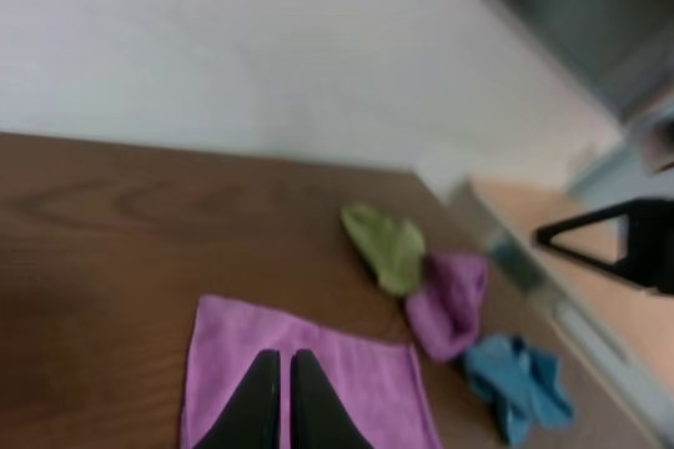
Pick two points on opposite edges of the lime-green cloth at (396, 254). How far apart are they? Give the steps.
Actual span ~ 15.4 cm
Edge pixels: (367, 205), (416, 287)
Span in the image = sqrt((416 - 367)**2 + (287 - 205)**2) = 96 px
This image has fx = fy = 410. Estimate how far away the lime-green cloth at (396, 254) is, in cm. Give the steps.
Distance from the camera = focal length * actual span / span in the image = 410 * 15.4 / 96 = 65.8 cm
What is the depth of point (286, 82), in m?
0.59
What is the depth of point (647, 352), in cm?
87.8
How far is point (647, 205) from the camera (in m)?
0.28
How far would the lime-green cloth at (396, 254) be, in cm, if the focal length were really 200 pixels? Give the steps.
Distance from the camera = focal length * actual span / span in the image = 200 * 15.4 / 96 = 32.1 cm
